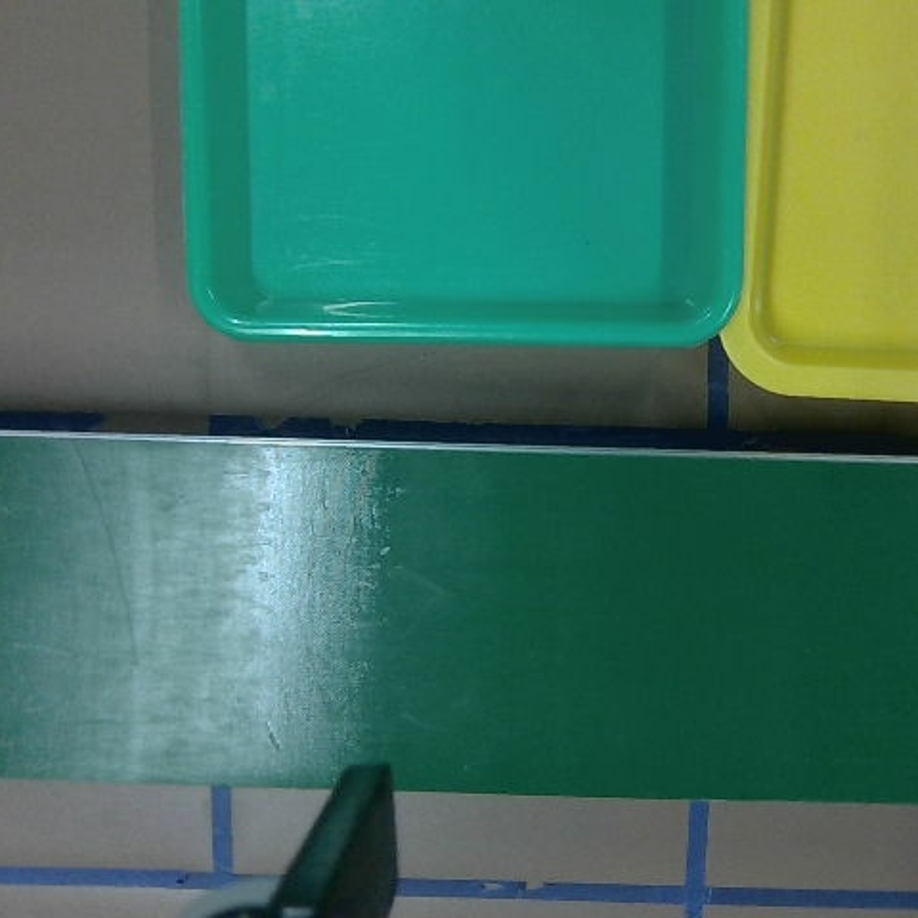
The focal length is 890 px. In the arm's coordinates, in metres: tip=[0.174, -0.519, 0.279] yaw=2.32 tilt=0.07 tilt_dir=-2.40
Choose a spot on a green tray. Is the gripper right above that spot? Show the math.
Green tray: at (417, 171)
Going straight down, the gripper lands at: (623, 577)
Offset right in the image: about -0.091 m
Offset up in the image: about 0.184 m
Image right, in the arm's axes = (cos(yaw), sin(yaw)) = (cos(2.32), sin(2.32)) = (-0.681, 0.732)
Image up, in the arm's axes = (-sin(yaw), cos(yaw)) = (-0.732, -0.681)
Move = offset right * image right + offset up * image up = -0.091 * (-0.681, 0.732) + 0.184 * (-0.732, -0.681) = (-0.073, -0.192) m
Goal = tip + move = (0.174, -0.519) + (-0.073, -0.192) = (0.101, -0.711) m
Length of the move = sqrt((-0.073)^2 + (-0.192)^2) = 0.205 m
Lined up (within 0.02 m)? 0.205 >= 0.02, so no
